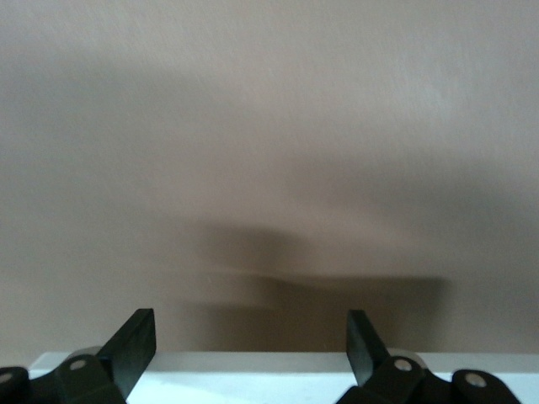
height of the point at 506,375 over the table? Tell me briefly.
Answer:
Its height is 3.0 in.
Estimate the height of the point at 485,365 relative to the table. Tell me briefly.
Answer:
Its height is 2.8 in.
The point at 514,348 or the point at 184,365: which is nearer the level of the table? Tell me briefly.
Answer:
The point at 514,348 is lower.
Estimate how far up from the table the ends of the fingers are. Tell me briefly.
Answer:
The tips are 2.1 in up.
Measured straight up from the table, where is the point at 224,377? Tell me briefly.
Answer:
It's 3.1 in up.
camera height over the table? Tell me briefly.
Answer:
The camera is at 7.5 in.
